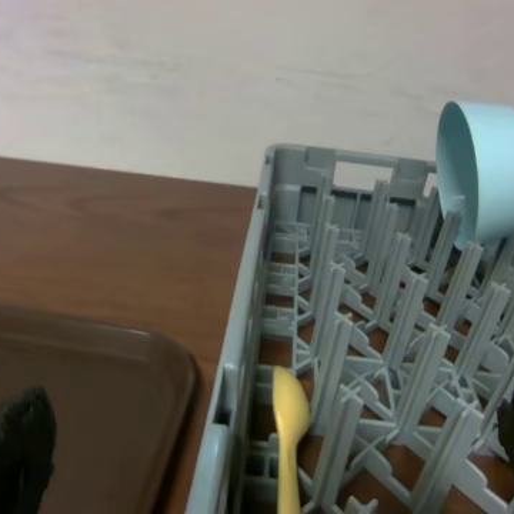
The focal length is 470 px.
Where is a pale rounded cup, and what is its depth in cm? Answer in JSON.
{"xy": [486, 142], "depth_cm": 31.5}
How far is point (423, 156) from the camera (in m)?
0.576
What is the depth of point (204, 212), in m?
0.537
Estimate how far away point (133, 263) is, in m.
0.432
